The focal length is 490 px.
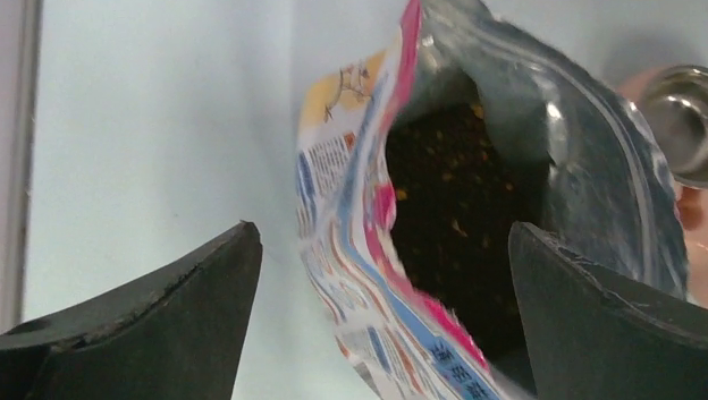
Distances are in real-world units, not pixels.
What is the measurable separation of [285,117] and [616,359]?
479mm

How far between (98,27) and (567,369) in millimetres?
589

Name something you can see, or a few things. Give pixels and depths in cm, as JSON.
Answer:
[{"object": "printed wall", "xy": [356, 243], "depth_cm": 23.0}]

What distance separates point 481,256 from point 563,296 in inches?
12.16

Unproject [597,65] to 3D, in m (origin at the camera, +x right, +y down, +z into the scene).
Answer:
(0.285, -0.158, 0.542)

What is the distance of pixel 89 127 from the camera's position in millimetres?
523

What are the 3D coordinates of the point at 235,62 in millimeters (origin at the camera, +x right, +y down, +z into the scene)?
(-129, -151, 536)

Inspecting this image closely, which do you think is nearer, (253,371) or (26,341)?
(26,341)

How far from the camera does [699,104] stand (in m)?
0.508

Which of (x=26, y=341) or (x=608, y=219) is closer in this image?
(x=26, y=341)

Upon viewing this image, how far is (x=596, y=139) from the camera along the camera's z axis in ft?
0.772

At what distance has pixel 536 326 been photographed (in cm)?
12.1

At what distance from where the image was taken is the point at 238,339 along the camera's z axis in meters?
0.134

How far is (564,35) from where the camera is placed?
54.6cm

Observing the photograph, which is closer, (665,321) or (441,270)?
(665,321)

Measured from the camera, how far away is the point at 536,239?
12.3cm

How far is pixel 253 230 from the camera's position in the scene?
14.6 centimetres

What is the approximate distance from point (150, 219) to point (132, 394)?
464 mm
